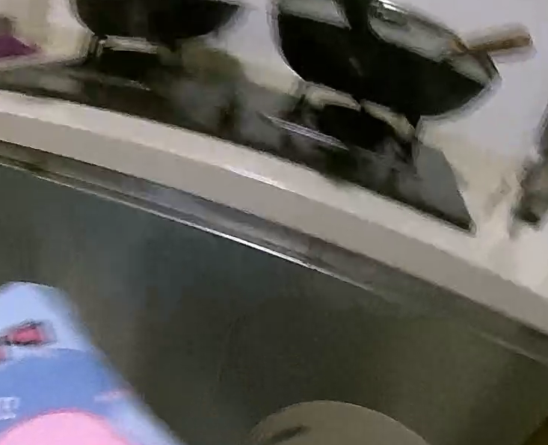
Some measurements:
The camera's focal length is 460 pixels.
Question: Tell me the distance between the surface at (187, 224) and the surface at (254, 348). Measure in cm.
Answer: 17.5 centimeters

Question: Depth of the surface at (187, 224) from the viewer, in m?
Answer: 0.515 meters

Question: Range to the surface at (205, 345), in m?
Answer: 0.570 meters

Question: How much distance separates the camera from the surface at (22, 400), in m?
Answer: 0.287 meters

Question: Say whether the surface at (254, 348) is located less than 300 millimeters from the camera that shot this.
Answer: No

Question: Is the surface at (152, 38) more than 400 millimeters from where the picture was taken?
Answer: Yes

